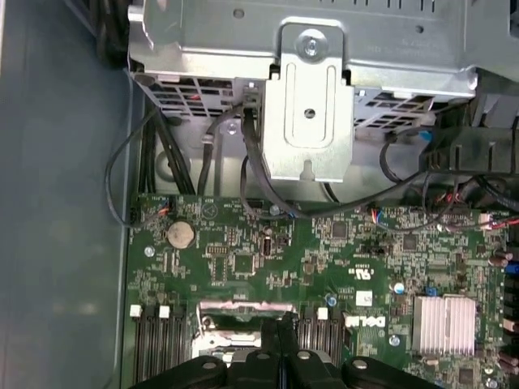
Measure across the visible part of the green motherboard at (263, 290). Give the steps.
Real size ≈ 30.1 cm
Edge pixels: (127, 290), (502, 291)
Apparent size = √((502 - 127)² + (291 - 290)²) = 375 px
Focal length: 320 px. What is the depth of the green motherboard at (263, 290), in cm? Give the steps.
Depth = focal length × real size / apparent size = 320 × 30.1 / 375 = 25.7 cm
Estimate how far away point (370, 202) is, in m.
0.245
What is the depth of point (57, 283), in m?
0.155
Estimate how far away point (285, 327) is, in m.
0.140
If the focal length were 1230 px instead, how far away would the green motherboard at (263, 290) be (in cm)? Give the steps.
Depth = focal length × real size / apparent size = 1230 × 30.1 / 375 = 98.7 cm
